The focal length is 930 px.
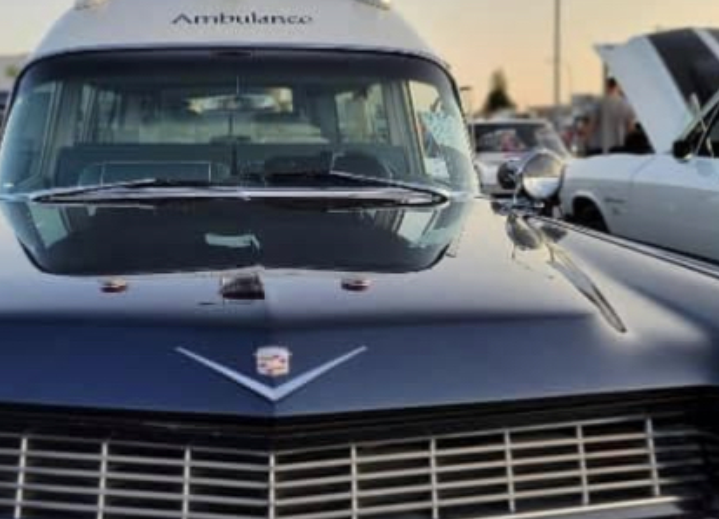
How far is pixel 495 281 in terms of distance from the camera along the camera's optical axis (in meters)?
2.15

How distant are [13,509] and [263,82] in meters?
2.27

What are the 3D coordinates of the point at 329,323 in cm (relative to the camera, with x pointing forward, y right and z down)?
(177, -6, 12)

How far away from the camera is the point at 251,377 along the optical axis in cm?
162

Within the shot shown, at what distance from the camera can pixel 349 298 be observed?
1919 mm

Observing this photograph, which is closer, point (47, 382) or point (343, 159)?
point (47, 382)

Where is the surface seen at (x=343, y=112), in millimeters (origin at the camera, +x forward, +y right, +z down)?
(3698, -64, -586)

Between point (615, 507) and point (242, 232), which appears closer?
point (615, 507)

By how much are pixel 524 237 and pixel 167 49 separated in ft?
5.49

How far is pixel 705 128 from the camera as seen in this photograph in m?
6.76

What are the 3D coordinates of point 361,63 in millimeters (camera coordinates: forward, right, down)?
(3738, 5, -788)

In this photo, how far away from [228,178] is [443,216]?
789mm

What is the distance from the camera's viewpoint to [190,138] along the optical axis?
3.50 m

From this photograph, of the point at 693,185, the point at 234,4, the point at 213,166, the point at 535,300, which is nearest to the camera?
the point at 535,300

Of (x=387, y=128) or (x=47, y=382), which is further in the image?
(x=387, y=128)

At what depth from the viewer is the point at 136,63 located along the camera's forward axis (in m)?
3.57

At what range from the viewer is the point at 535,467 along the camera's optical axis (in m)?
1.80

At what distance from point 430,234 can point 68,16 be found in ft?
7.58

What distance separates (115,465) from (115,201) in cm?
144

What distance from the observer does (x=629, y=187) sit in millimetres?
7375

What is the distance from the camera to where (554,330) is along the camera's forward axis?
6.10 feet

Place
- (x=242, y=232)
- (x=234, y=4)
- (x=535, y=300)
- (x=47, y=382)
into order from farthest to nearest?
(x=234, y=4), (x=242, y=232), (x=535, y=300), (x=47, y=382)

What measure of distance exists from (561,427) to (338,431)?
434mm
